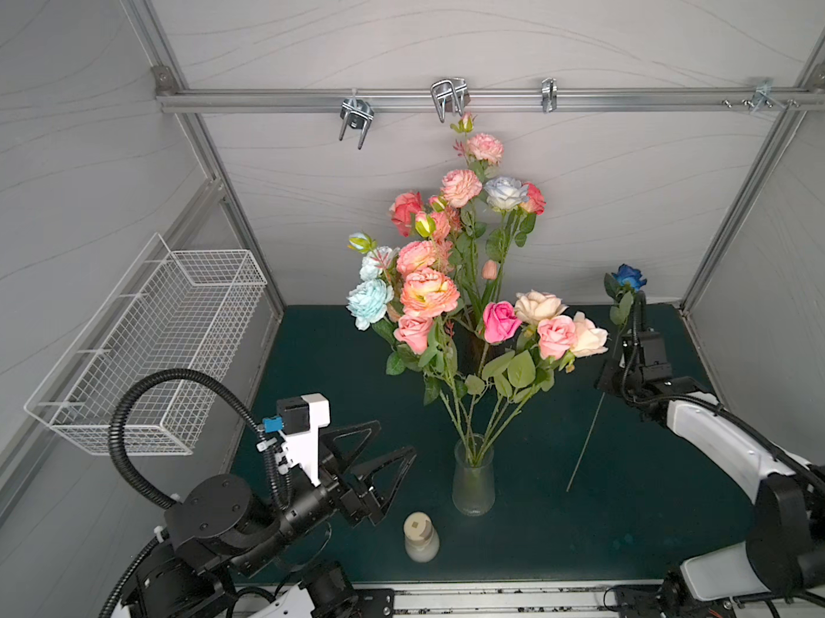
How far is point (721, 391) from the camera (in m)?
1.12
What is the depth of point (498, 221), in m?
0.83
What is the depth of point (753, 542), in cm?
48.6
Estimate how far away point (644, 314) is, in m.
0.77
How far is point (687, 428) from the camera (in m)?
0.60
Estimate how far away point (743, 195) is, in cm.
99.9
